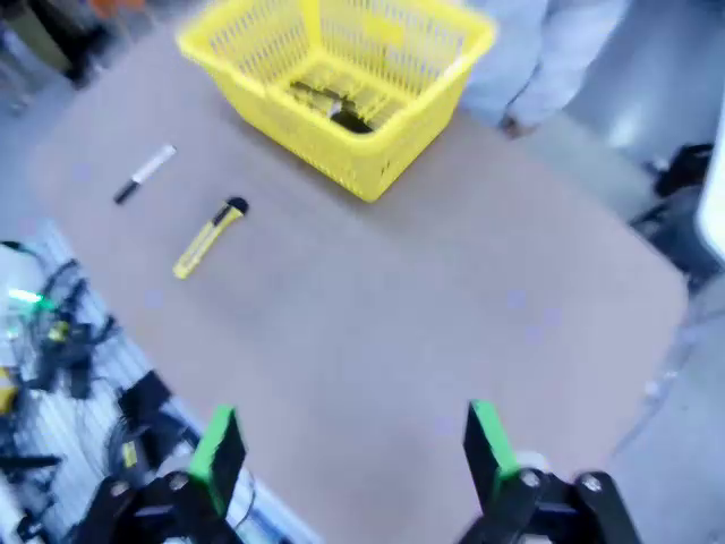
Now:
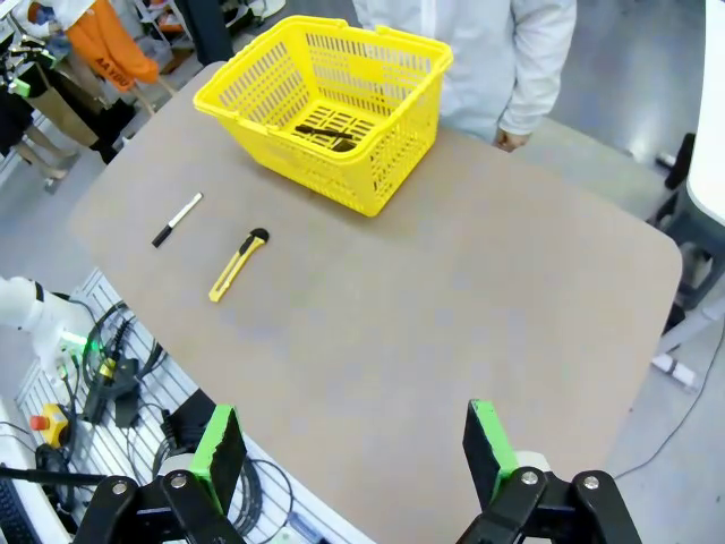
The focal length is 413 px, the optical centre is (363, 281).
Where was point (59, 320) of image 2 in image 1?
[8, 274]
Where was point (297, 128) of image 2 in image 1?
[292, 86]
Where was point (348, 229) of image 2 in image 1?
[340, 212]
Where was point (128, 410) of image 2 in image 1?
[78, 381]
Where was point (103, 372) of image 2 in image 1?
[53, 336]
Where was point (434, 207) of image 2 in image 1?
[440, 201]
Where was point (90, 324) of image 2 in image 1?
[41, 280]
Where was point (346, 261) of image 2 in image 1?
[335, 249]
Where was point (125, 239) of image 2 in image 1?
[84, 191]
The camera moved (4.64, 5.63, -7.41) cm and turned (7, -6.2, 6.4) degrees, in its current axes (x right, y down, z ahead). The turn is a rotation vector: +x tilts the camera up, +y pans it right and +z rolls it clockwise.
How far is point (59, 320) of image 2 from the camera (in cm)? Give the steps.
Same point in image 1: (8, 274)
Lens distortion: too large to triangulate
Depth ≈ 75.8 cm
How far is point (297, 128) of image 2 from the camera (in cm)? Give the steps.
Same point in image 1: (292, 86)
Lens distortion: too large to triangulate
Depth ≈ 75.5 cm
